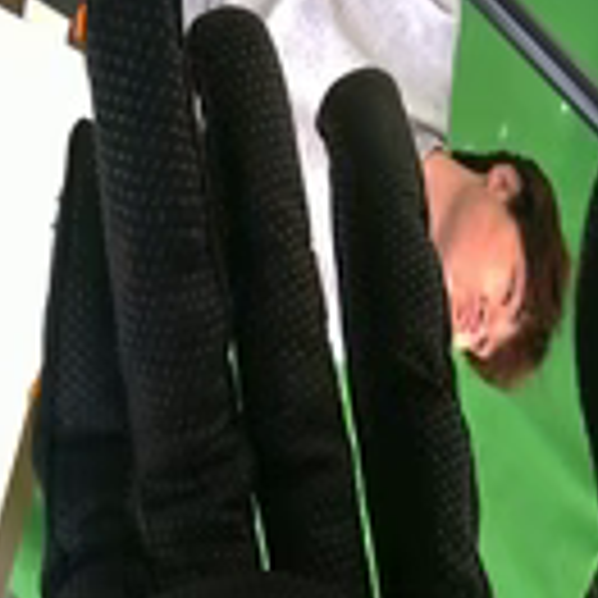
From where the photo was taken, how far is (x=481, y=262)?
801mm

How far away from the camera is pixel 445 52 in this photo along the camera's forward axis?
856 mm

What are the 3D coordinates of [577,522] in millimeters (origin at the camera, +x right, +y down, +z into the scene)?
(846, 385, 1587)

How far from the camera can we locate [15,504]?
1.385 feet

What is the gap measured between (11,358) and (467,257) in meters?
0.652

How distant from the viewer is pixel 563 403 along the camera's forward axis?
1.551 meters

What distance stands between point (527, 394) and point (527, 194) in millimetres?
850

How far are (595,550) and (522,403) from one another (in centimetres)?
35.7

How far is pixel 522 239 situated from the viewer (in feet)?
2.638

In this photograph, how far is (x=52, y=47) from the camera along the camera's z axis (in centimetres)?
28.8

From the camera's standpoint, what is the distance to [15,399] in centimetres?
36.3

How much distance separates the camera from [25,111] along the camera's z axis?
0.915 ft

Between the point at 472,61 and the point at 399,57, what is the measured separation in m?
0.669

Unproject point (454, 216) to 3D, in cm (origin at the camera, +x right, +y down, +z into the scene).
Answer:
(23.8, -7.1, 81.1)

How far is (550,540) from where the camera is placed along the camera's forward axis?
1599 millimetres

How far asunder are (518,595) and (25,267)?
164.9cm

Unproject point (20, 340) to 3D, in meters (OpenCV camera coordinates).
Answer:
(-0.193, 0.016, 0.346)
